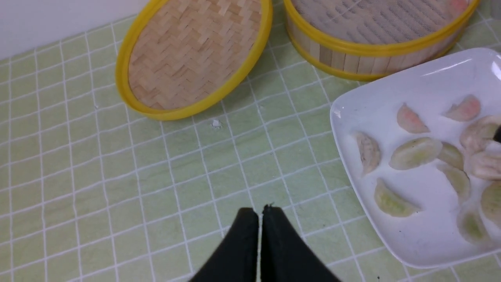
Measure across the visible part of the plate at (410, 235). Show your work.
Physical size ~ 23.6 cm
Edges: (408, 69), (470, 258)
Size in pixels = sqrt((470 - 408)**2 + (258 - 69)**2) = 199 px
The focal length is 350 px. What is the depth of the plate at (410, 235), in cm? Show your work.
Distance = focal length * physical size / size in pixels = 350 * 23.6 / 199 = 41.5 cm
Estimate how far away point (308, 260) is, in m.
0.082
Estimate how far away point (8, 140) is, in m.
0.550
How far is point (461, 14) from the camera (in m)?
0.428
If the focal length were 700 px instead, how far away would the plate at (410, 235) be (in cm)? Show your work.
Distance = focal length * physical size / size in pixels = 700 * 23.6 / 199 = 83.0 cm
